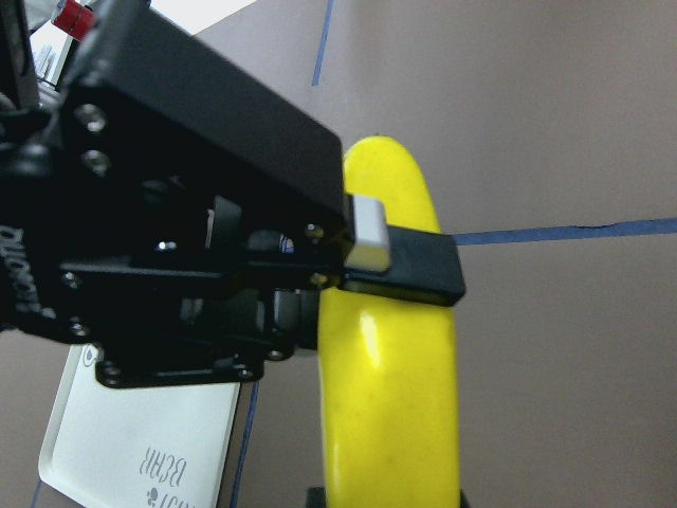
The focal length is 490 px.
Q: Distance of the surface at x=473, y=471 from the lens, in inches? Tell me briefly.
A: The surface at x=473, y=471 lies at roughly 13.1 in from the camera.
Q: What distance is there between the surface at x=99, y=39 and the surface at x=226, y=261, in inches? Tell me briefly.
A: As the crow flies, the surface at x=99, y=39 to the surface at x=226, y=261 is 2.0 in.
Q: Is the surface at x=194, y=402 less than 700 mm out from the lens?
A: Yes
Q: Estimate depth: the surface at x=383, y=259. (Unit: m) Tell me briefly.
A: The camera is separated from the surface at x=383, y=259 by 0.122 m.
